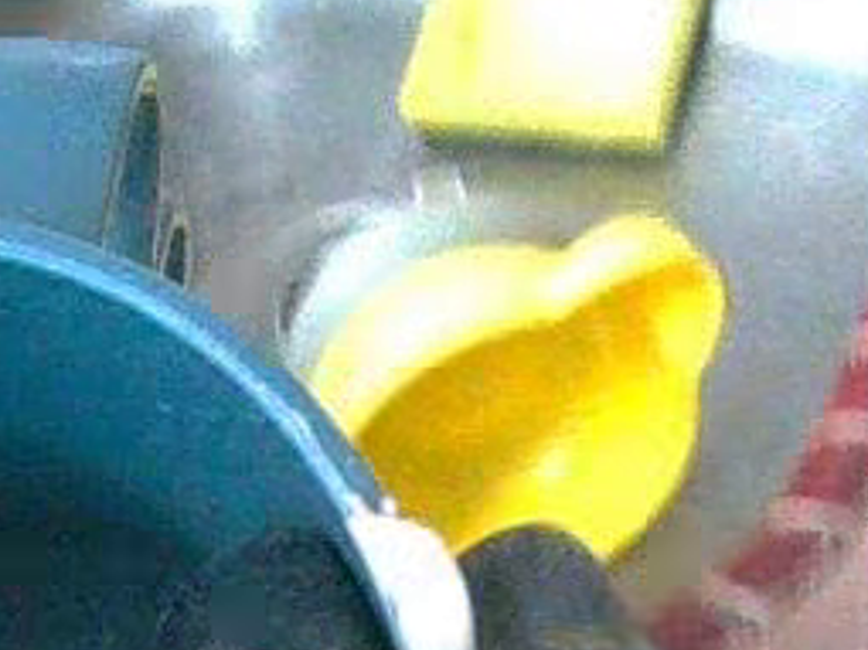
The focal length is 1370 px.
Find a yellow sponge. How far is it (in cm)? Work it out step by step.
Pixel: (556, 39)
Edge pixels: (421, 30), (700, 48)
Size in the image = sqrt((700 - 421)^2 + (48 - 30)^2) = 280 px
True size ≈ 9.6 cm
Depth = focal length * true size / size in the image = 1370 * 9.6 / 280 = 47.0 cm
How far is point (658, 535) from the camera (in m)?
0.378
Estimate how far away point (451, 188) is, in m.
0.481
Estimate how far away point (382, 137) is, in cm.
50.2
